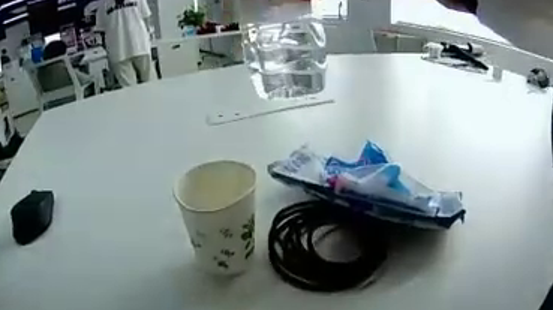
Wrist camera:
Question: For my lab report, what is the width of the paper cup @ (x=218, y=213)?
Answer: 2.1 in

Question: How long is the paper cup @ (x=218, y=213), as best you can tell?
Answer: 3.8 in

